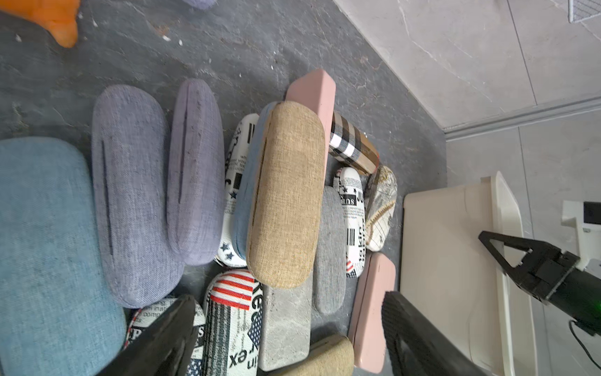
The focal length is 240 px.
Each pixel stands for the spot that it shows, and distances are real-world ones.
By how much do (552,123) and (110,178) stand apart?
39.49 inches

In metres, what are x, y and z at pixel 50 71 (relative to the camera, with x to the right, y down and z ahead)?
(-0.203, -0.088, 0.177)

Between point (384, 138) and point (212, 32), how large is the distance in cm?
39.9

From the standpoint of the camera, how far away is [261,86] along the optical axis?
12.47 inches

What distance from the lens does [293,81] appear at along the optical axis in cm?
35.8

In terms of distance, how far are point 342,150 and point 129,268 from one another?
303 millimetres

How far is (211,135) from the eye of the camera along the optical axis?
20.9 centimetres

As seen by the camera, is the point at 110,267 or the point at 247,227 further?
the point at 247,227

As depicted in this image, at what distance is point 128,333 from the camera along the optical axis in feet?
0.629

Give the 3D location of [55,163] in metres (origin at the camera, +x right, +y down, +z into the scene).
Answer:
(-0.167, -0.015, 0.152)

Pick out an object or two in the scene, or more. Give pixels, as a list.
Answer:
- glasses cases [285,193]

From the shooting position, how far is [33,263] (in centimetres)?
14.1

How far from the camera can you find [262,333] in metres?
0.255

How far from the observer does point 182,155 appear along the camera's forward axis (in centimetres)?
19.0

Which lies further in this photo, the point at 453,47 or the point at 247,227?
the point at 453,47

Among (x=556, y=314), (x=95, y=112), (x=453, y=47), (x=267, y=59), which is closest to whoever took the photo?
(x=95, y=112)

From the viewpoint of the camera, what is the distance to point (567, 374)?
0.571m

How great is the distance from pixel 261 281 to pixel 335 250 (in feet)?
0.537
